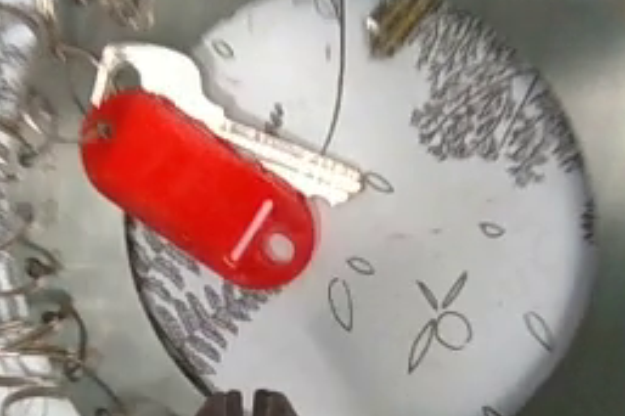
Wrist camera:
- To look directly at the red key at 151,159, should a person facing the camera head-on turn left or right?
= right
- Moving sideways, through which edge could the red key at 151,159 leave the frame only after the longer trip: right or left?
= right
